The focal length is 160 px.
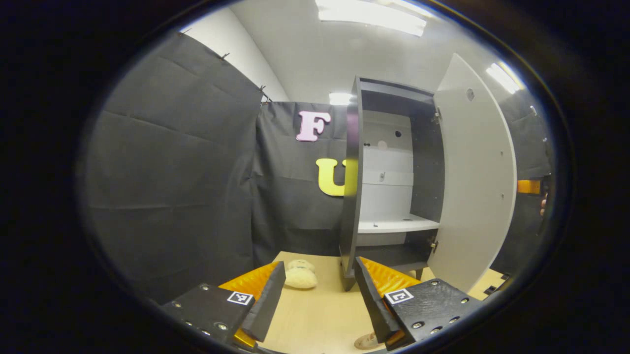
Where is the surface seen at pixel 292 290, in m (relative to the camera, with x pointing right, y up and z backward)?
(-0.088, -0.523, -0.483)

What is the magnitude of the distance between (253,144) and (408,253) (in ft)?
4.34

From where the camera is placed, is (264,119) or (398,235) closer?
(398,235)

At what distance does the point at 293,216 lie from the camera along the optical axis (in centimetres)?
106.6

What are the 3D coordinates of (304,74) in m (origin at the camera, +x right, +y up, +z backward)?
(-0.170, 2.101, -2.218)

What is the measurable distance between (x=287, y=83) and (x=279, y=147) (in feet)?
7.30

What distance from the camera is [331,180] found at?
117.4 centimetres

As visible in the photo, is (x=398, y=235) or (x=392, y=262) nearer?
(x=392, y=262)

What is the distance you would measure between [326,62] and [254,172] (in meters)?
2.28

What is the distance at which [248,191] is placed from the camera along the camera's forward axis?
1.05 m

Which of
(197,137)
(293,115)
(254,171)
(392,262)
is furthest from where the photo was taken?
(293,115)

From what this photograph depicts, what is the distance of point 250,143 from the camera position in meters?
1.14

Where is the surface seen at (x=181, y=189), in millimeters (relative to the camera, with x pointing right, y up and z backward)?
(-628, -60, -547)

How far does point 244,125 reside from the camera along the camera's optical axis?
1046 mm

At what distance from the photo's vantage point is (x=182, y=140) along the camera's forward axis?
1.774 feet

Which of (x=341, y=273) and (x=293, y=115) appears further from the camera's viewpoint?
(x=293, y=115)

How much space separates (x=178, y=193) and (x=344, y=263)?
0.81m

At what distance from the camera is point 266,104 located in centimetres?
129.4

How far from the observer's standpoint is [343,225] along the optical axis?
688 millimetres

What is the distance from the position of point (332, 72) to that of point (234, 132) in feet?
7.39

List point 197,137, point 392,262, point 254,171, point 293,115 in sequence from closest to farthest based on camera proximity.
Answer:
1. point 392,262
2. point 197,137
3. point 254,171
4. point 293,115

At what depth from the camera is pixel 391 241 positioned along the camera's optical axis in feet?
2.33

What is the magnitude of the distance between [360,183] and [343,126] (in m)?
1.01
